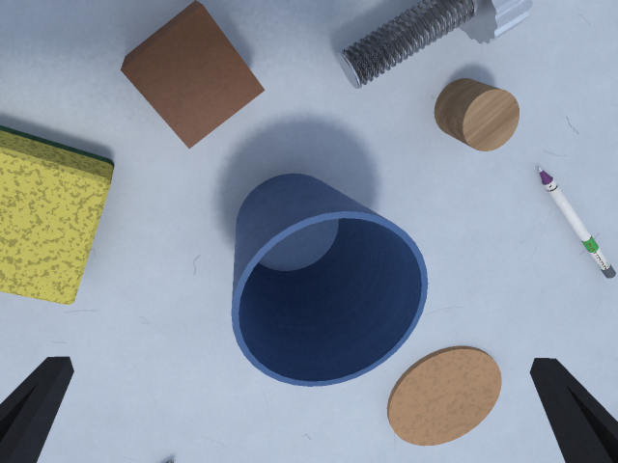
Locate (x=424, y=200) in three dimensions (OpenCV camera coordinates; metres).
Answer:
(0.070, -0.019, 0.324)

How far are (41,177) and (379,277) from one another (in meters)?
0.164

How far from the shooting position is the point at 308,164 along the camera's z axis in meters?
0.295

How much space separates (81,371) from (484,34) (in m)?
0.285

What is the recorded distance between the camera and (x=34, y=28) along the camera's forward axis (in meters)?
0.235

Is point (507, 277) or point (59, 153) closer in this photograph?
point (59, 153)

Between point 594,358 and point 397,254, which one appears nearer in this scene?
point 397,254

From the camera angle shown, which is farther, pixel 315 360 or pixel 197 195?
pixel 197 195

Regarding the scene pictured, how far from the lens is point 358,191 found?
310mm

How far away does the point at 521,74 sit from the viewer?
1.001 ft

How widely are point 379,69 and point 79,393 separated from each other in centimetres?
25.1

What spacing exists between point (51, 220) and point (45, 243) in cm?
1.2

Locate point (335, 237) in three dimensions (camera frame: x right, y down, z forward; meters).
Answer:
(0.016, 0.004, 0.314)

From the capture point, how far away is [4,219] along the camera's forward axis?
0.774 feet

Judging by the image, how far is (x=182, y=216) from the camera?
289 millimetres

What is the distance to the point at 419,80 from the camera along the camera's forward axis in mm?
291

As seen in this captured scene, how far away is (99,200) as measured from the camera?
0.797ft
